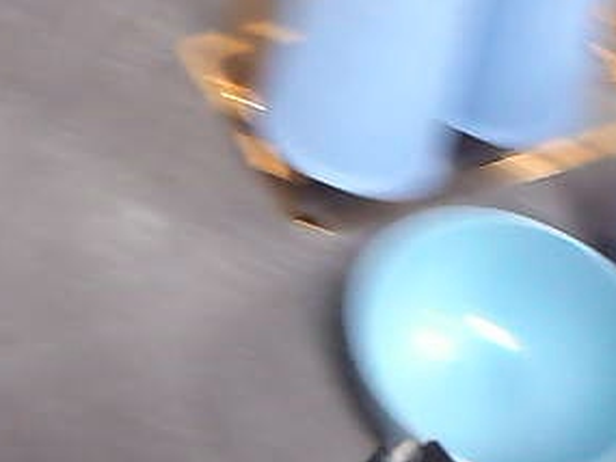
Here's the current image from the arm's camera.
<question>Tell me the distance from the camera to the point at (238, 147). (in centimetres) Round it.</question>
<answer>49 cm</answer>
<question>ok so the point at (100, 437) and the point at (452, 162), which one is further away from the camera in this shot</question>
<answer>the point at (452, 162)</answer>
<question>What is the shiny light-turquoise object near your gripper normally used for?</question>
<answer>holding food</answer>
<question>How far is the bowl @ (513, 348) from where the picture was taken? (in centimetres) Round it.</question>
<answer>41 cm</answer>
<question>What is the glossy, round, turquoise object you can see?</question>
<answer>a bowl</answer>
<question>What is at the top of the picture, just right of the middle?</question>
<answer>It is a smooth, pale blue object with a rounded end, too blurred to name for certain.</answer>
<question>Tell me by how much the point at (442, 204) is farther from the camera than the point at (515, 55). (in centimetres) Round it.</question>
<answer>6 cm</answer>
